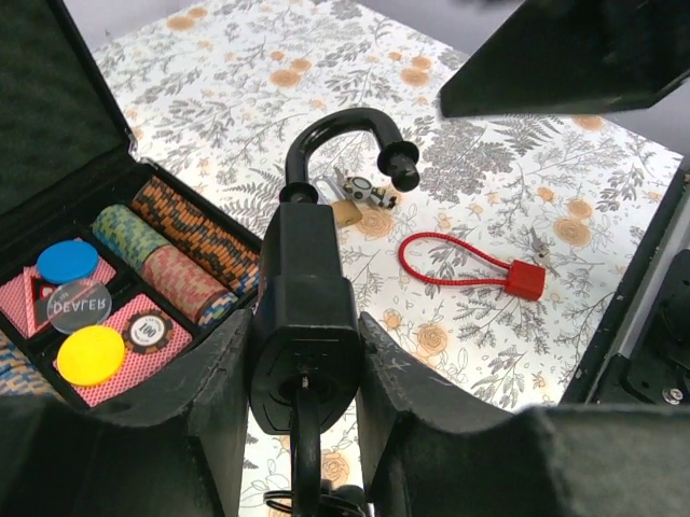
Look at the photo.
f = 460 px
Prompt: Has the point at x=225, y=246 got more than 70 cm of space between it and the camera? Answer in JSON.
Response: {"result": false}

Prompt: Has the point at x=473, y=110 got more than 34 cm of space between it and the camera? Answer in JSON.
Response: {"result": false}

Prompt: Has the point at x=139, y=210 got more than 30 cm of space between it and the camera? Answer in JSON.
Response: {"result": true}

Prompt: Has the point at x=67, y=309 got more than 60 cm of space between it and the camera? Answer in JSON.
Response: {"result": false}

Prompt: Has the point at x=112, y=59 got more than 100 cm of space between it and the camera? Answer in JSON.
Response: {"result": false}

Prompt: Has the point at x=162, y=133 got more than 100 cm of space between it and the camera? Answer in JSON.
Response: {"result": false}

